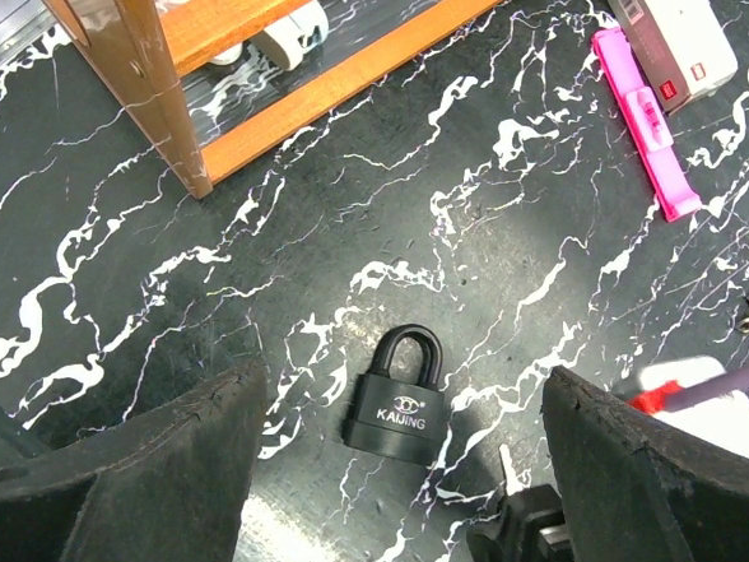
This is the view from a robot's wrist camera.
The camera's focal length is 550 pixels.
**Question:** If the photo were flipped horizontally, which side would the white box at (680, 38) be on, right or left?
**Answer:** Left

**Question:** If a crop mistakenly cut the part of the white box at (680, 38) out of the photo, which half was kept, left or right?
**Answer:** Left

